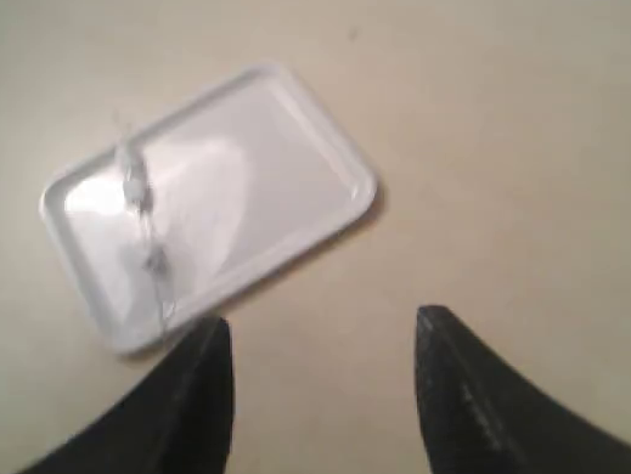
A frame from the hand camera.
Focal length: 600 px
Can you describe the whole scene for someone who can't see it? A shallow white rectangular tray with rounded corners rests at an angle on a plain beige surface. A thin, translucent-looking item with small grey parts lies across one end of the tray. Two dark gripper fingers reach in from the bottom edge of the view.
Estimate how far from the lens the spot at pixel (x=501, y=312) is. 43.0 centimeters
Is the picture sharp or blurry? It is blurry, with soft edges and little fine detail.
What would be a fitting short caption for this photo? Gripper above a white tray
